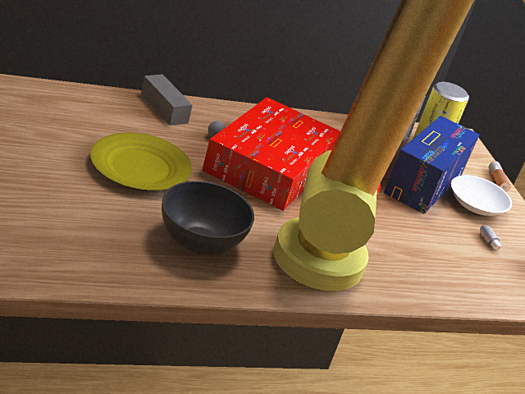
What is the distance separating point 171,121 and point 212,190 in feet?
0.824

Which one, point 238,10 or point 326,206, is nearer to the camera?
point 326,206

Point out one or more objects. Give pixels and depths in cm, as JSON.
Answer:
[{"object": "ball", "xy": [215, 128], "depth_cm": 143.5}, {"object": "plug", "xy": [490, 237], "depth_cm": 138.2}]

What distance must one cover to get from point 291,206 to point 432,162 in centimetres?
24.1

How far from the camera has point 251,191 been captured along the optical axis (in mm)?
1341

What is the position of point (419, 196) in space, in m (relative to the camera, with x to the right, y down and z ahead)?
(0.255, -0.001, 1.413)

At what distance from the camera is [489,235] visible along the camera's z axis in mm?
1385

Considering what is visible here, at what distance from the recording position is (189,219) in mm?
1240

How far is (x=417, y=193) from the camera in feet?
4.633

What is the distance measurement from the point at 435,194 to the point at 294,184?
251 millimetres

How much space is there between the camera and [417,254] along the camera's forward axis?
1322 mm

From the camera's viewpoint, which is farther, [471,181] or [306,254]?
[471,181]

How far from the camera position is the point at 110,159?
51.98 inches

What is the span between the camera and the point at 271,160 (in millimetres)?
1327

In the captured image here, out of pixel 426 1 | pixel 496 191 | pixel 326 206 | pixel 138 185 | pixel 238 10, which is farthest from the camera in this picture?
pixel 238 10

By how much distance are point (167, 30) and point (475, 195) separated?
66.1 centimetres

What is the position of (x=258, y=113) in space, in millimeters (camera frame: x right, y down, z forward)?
(-6, -138, 1439)

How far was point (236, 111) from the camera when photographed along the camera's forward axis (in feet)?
5.098
